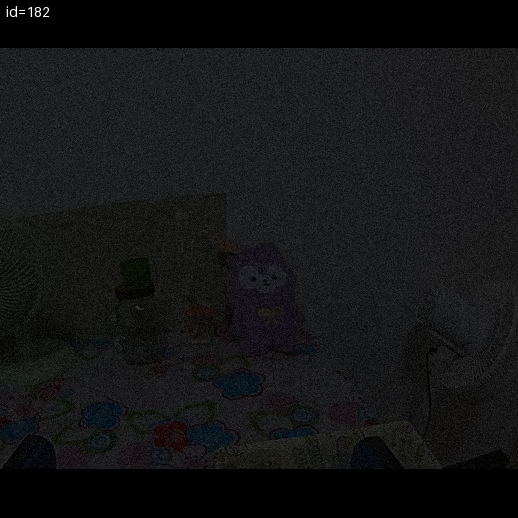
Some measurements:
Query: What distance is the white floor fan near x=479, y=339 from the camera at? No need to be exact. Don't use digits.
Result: Seventy-two centimetres.
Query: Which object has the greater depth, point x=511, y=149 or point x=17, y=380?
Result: Point x=511, y=149.
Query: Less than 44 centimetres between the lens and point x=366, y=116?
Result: No.
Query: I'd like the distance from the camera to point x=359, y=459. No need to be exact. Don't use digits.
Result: Eleven centimetres.
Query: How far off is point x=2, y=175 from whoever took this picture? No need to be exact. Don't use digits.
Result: Sixty-five centimetres.
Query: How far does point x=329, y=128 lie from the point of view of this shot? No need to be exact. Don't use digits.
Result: Seventy-seven centimetres.
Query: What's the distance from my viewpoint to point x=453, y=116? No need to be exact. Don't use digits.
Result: Eighty-two centimetres.
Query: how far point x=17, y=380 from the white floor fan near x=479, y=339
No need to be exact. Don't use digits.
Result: Ninety-three centimetres.
